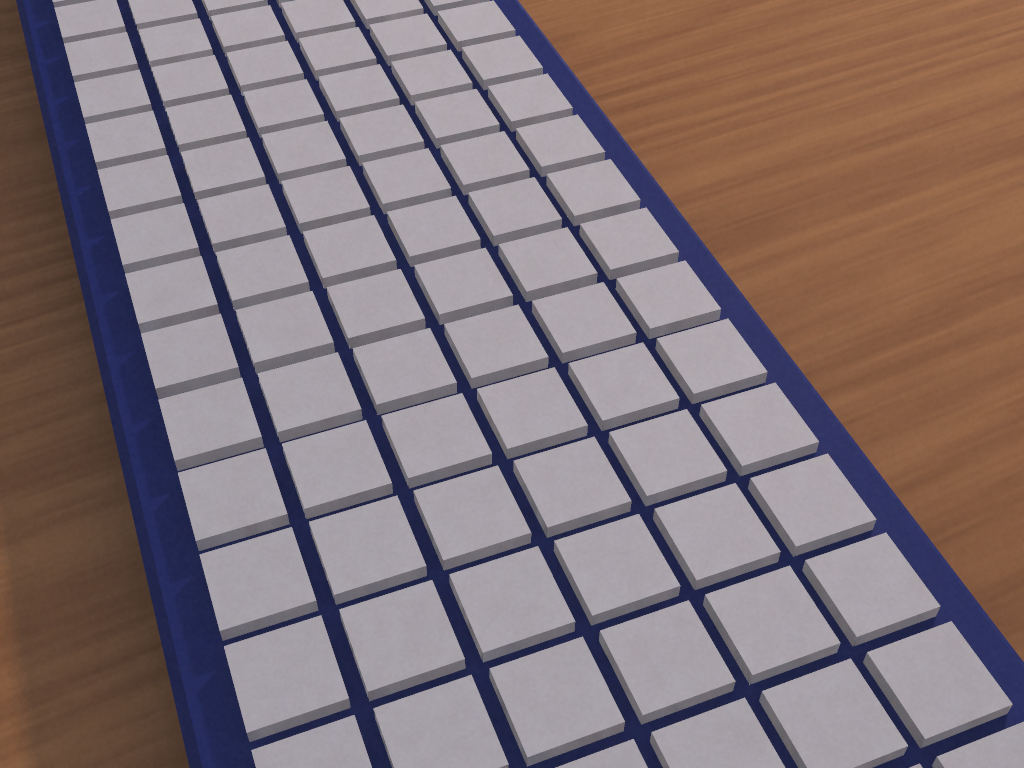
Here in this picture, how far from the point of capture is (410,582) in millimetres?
208

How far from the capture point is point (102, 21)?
12.75 inches

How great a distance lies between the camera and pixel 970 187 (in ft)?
1.002

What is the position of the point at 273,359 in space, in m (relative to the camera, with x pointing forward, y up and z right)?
(0.240, 0.005, -0.047)

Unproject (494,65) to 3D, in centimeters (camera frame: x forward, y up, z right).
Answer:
(31.1, 8.0, -0.4)

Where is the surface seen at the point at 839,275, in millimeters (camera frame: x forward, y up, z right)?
(283, 25, 75)

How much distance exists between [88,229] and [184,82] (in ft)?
0.179

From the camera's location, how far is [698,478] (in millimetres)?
220

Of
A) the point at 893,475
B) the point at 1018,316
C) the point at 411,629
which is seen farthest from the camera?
the point at 1018,316

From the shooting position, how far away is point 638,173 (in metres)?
0.285

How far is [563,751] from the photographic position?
0.186 m

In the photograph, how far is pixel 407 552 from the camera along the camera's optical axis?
0.208 m

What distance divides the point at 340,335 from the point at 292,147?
0.062 m

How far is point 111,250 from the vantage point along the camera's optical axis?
26.6 centimetres

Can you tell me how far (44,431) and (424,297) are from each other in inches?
3.21

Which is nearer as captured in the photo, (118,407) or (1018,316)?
(118,407)

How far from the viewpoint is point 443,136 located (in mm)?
290

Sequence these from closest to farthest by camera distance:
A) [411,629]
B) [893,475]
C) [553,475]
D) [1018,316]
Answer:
1. [411,629]
2. [553,475]
3. [893,475]
4. [1018,316]

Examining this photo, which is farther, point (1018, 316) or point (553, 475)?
point (1018, 316)

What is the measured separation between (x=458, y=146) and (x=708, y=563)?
12.6 cm

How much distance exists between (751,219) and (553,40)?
92 millimetres

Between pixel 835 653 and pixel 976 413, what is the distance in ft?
0.260
